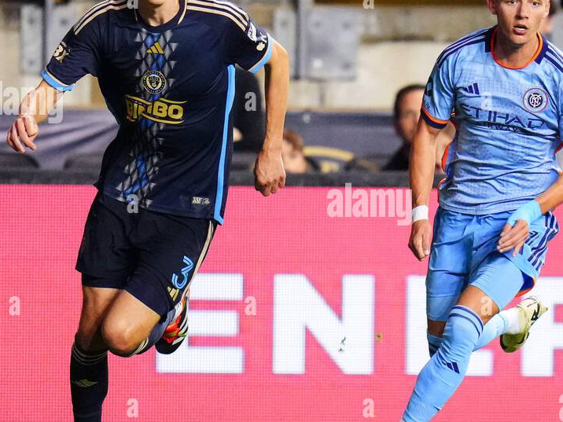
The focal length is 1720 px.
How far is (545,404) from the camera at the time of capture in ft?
32.4

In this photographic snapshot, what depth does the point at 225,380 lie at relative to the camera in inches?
391

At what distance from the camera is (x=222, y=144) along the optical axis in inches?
315

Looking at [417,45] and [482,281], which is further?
[417,45]

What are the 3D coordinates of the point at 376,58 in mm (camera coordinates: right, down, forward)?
(739, -1190, 13409)

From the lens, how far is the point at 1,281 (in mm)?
9973

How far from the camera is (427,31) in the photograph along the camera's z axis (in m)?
13.5

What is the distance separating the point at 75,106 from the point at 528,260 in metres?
4.99

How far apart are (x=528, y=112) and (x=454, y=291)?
2.94 ft

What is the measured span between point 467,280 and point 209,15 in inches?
66.6

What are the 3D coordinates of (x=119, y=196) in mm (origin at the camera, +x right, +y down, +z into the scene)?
(-743, -64, 7926)

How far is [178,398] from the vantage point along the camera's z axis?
9.93 m

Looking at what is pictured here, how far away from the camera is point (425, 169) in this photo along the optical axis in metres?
7.86

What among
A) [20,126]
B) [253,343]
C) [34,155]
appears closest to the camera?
[20,126]

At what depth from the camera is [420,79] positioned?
1339 cm

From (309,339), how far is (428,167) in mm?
2285

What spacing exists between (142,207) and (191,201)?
0.74 ft

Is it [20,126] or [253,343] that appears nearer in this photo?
[20,126]

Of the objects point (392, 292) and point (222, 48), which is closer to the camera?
point (222, 48)

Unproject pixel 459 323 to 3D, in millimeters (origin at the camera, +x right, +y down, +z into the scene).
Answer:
(772, 488, 7424)

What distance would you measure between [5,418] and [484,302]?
11.5 ft

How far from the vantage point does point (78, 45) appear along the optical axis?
776 centimetres

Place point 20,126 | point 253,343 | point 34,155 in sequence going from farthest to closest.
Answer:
1. point 34,155
2. point 253,343
3. point 20,126
